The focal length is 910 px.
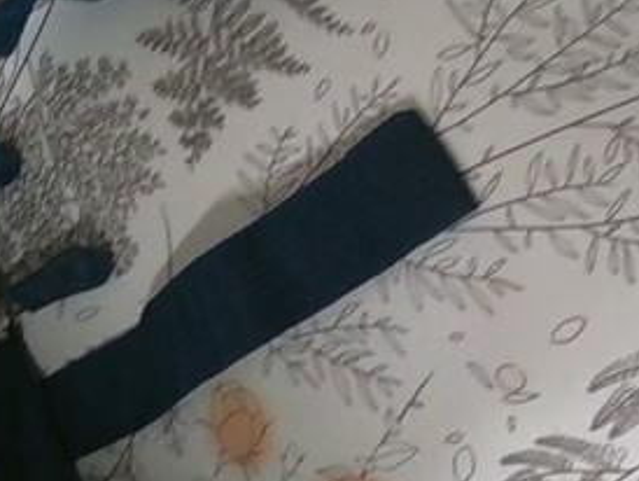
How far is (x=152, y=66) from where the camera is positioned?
0.217 m

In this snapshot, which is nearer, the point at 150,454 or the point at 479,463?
the point at 479,463

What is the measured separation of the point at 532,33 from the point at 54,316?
15.1 cm

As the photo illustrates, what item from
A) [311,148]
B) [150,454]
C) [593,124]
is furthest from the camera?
[150,454]

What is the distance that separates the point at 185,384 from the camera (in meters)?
0.219

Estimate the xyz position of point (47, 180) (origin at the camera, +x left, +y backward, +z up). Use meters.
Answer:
(0.071, -0.243, 0.016)

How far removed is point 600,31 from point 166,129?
0.105 m

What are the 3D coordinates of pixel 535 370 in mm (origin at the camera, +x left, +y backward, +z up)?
(-43, -180, -26)

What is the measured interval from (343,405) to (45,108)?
108mm

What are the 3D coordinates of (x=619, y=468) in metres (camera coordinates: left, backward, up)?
(-0.059, -0.175, -0.045)

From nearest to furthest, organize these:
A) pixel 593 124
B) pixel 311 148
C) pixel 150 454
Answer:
pixel 593 124 < pixel 311 148 < pixel 150 454

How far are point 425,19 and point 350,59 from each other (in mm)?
19

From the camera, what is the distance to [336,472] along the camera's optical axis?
0.695ft

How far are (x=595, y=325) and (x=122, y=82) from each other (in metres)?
0.125

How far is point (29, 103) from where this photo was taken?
0.791ft

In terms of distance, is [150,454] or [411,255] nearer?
[411,255]

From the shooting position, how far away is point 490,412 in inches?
7.39

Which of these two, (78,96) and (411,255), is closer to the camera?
(411,255)

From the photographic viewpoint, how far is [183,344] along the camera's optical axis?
0.212m

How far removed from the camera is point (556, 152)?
17.0 centimetres

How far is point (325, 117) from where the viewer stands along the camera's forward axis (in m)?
0.195

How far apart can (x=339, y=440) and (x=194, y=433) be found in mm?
43

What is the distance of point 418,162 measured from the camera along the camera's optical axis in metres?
0.184
